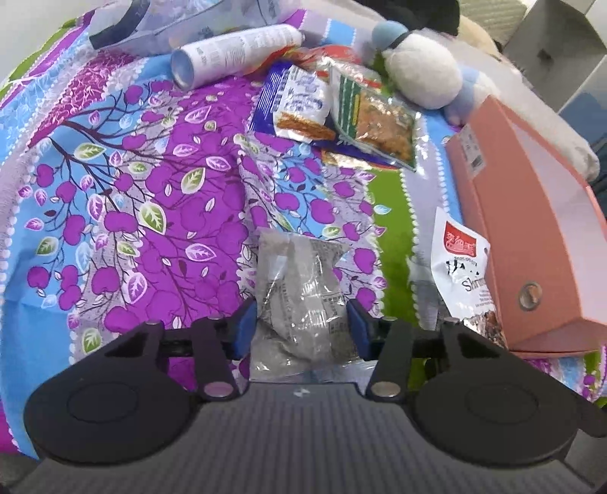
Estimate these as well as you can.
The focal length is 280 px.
Q1. The box located at (531, 236) or the point at (329, 137), which one's closer? Answer in a sentence.
A1. The box located at (531, 236) is the nearer one.

Q2. The point at (271, 287) or the point at (327, 450), which one's closer? Answer in a sentence.
A2. The point at (327, 450) is the nearer one.

Q3. The point at (327, 371) or the point at (406, 132), which one's closer? Answer in a sentence.
A3. The point at (327, 371) is the nearer one.

Q4. The point at (438, 464) or the point at (210, 246), which one's closer? Answer in a sentence.
A4. The point at (438, 464) is the nearer one.

